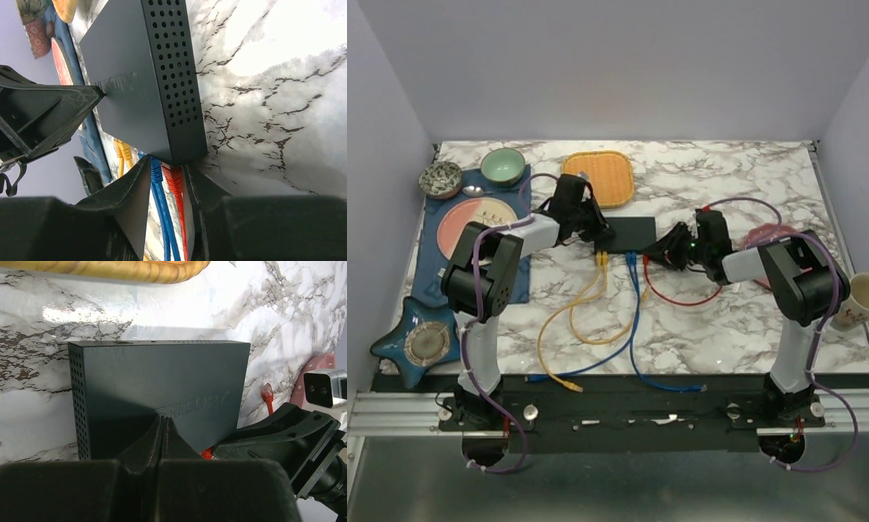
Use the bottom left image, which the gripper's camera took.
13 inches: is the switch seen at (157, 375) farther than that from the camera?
No.
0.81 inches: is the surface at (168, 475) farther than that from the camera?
Yes.
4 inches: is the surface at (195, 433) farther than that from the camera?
Yes.
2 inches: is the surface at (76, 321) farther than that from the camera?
Yes.
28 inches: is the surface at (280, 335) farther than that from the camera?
No.
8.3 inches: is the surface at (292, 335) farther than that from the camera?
Yes.
